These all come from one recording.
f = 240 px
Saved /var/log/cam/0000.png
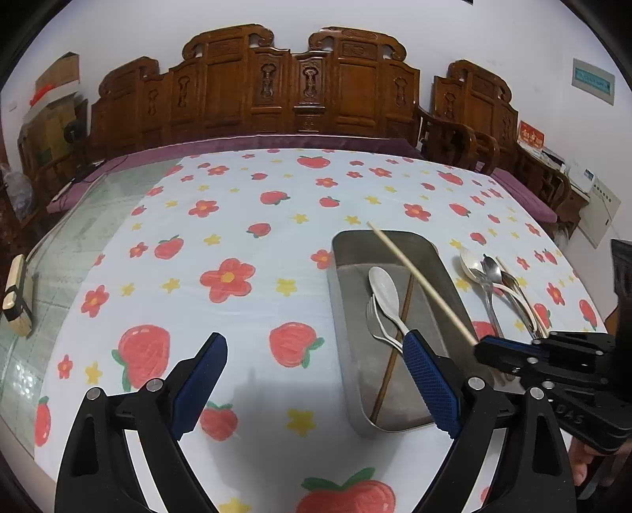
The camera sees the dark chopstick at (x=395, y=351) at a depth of 224 millimetres.
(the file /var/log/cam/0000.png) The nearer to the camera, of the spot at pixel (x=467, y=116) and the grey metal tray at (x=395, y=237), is the grey metal tray at (x=395, y=237).
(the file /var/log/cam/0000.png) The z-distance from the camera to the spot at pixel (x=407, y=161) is 607 millimetres.
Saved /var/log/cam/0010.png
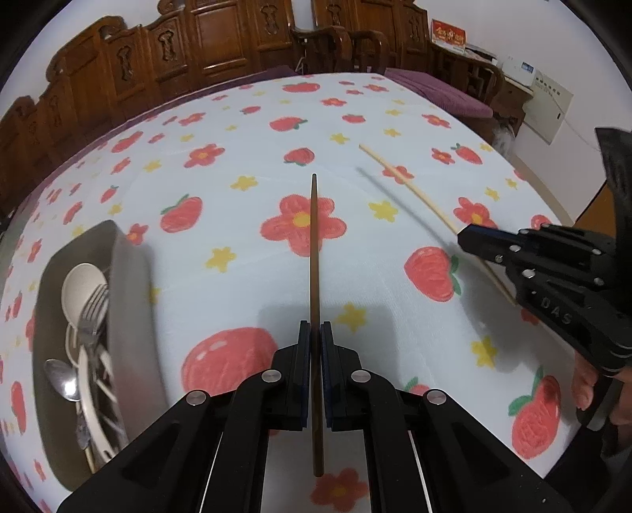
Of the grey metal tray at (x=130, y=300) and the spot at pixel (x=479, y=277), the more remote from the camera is the spot at pixel (x=479, y=277).
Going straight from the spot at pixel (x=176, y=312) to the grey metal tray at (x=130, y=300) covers 39 millimetres.
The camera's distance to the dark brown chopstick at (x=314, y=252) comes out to 184 millimetres.
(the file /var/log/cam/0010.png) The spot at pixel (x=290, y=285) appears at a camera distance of 175 millimetres.
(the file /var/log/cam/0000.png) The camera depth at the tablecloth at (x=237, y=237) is 336 millimetres.
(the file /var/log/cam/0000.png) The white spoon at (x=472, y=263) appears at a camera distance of 298 millimetres.
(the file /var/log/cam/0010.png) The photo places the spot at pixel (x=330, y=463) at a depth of 112 millimetres.
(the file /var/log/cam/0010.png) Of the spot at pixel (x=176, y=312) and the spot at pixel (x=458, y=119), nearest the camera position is the spot at pixel (x=176, y=312).
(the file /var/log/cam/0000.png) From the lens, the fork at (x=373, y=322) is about 248 millimetres away.
